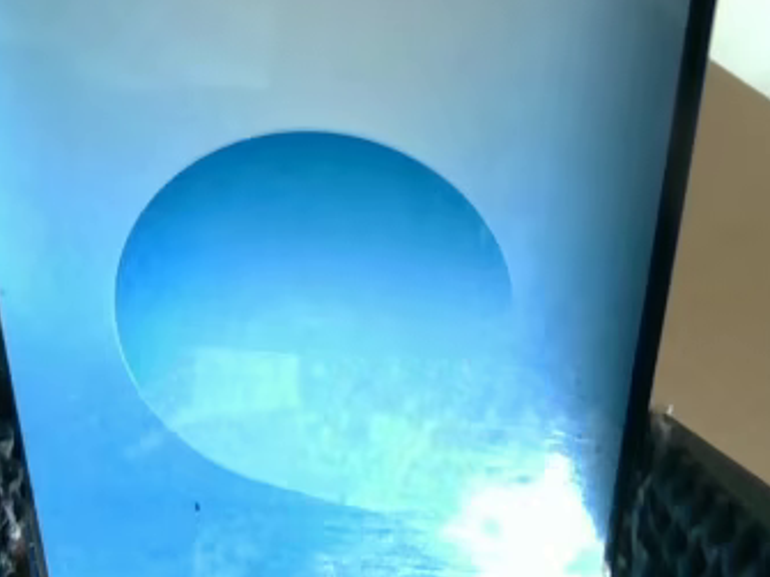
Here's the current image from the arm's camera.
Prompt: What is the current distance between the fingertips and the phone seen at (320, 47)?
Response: ~52 mm

